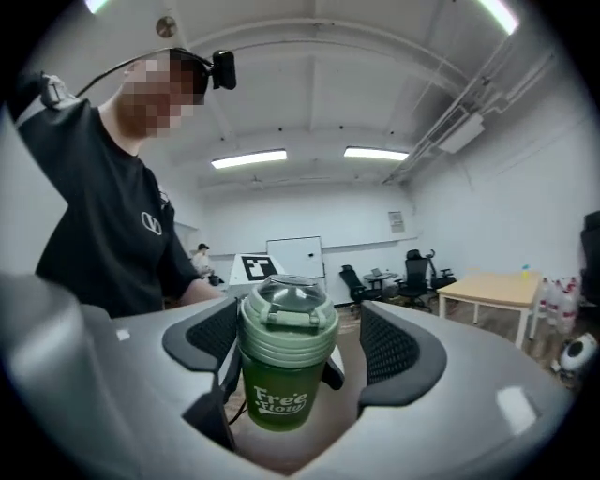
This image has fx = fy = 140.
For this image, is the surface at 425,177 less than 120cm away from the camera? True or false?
false
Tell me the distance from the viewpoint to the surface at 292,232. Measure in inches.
About 132.9in from the camera.
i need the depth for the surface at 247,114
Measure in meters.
1.811m, roughly.
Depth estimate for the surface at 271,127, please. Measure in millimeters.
Its depth is about 2109mm.
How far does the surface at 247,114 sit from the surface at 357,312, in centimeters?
It's about 430.9cm.
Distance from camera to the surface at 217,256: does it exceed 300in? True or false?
false
